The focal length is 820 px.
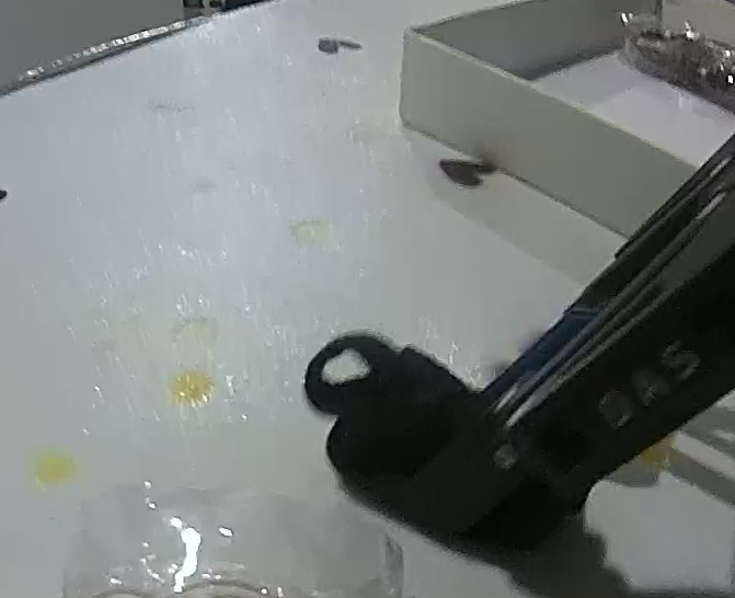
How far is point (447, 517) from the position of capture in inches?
8.21

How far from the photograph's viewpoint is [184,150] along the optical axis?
0.385 m

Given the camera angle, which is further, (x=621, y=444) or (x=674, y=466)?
(x=674, y=466)

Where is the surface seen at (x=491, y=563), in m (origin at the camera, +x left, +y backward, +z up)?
(-0.035, -0.214, -0.070)

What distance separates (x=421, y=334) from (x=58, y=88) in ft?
0.946

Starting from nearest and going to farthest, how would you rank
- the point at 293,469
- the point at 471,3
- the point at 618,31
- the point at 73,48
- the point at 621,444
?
the point at 621,444 → the point at 293,469 → the point at 618,31 → the point at 471,3 → the point at 73,48

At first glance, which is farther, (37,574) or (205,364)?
(205,364)

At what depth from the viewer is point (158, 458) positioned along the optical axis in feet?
0.763

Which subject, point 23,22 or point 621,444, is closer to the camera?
point 621,444

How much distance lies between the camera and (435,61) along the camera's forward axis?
0.386 meters

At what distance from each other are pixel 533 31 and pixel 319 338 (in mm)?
296

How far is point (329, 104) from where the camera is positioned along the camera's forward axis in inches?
17.16

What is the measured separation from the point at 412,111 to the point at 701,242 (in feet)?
0.966

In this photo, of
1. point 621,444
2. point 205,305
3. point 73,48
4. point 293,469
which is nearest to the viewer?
point 621,444

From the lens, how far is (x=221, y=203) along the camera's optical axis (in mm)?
348

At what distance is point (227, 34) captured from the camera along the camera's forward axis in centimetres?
52.2

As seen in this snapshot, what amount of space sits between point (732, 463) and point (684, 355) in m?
0.146

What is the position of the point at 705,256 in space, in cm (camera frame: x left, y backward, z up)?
(-5.6, -12.9, 0.9)

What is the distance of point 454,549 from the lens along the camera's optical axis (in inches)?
8.52

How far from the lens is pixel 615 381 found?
5.57 inches

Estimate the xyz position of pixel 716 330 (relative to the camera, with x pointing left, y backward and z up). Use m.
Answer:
(-0.059, -0.129, -0.003)

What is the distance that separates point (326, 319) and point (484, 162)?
0.149m

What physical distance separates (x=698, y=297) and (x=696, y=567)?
0.127 m
